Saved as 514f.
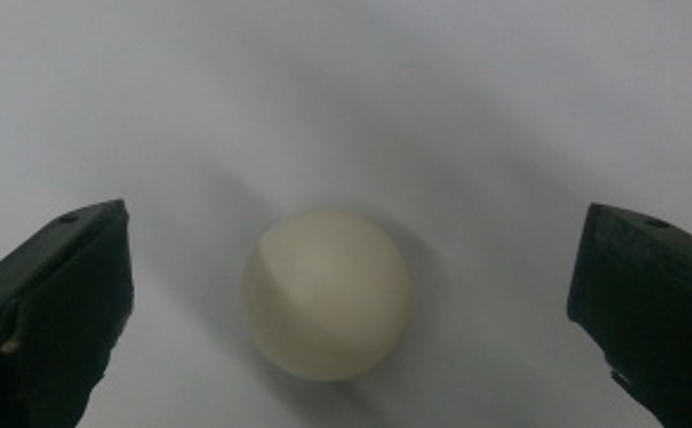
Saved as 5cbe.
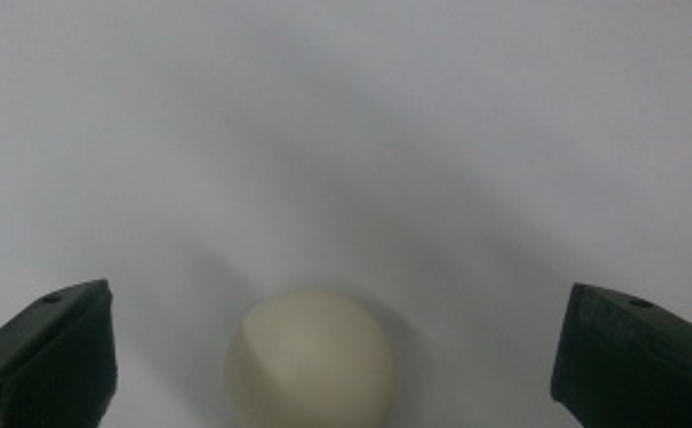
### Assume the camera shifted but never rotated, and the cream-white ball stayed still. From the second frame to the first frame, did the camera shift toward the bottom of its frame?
yes

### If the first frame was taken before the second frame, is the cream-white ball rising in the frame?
no

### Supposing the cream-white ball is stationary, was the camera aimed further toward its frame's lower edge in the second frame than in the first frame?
no

